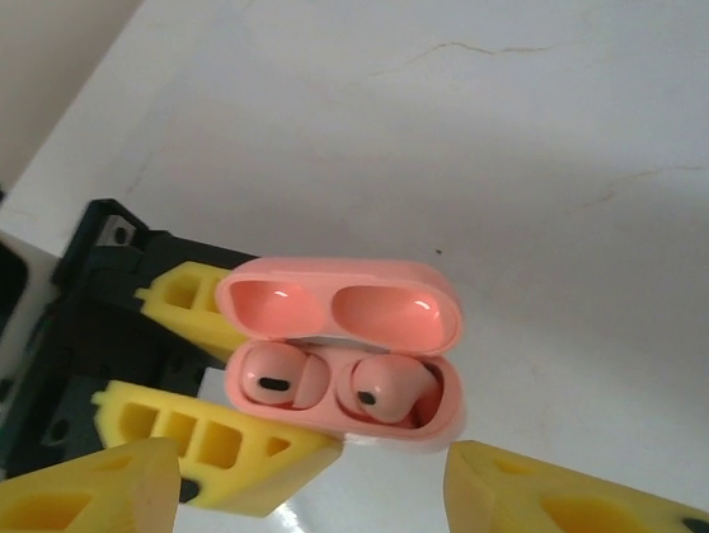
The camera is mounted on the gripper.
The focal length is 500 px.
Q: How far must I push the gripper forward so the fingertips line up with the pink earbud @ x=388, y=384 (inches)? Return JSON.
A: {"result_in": 0.6}
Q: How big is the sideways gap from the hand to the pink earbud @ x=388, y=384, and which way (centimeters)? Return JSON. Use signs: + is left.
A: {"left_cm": -1.6}
